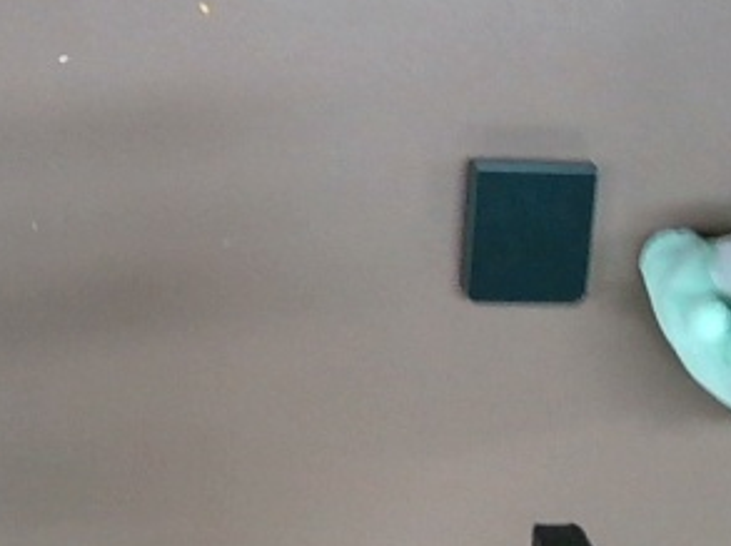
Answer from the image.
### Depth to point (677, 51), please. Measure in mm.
~541 mm

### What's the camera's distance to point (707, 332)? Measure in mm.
~504 mm

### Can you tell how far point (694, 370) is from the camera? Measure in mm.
~547 mm

